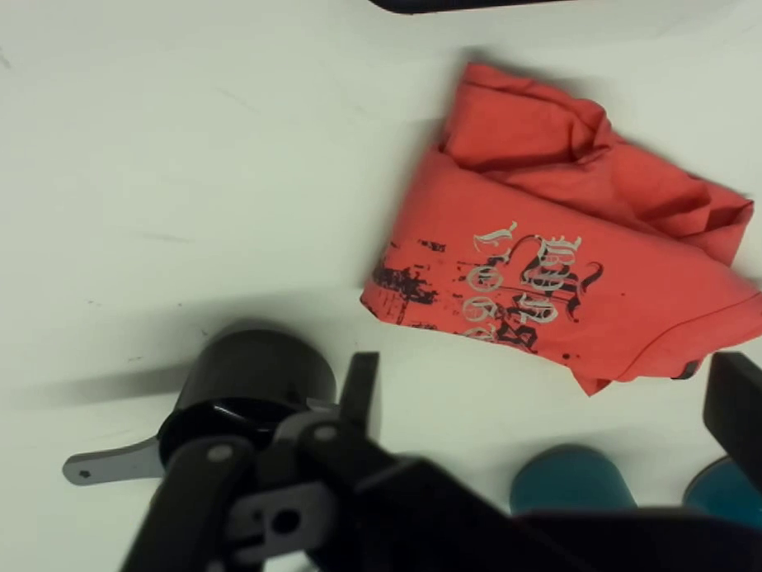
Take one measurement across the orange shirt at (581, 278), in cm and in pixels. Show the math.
Real size ≈ 15.6 cm
Edges: (551, 360), (632, 145)
Size in the image = sqrt((632 - 551)^2 + (360 - 145)^2) = 230 px
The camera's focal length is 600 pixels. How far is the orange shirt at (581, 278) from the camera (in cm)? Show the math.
Depth = focal length * real size / size in the image = 600 * 15.6 / 230 = 40.7 cm
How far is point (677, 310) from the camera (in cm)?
42.8
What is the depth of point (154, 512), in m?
0.10
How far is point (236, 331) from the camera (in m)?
0.45
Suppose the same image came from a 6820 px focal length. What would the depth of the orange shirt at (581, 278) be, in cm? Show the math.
Depth = focal length * real size / size in the image = 6820 * 15.6 / 230 = 462.6 cm
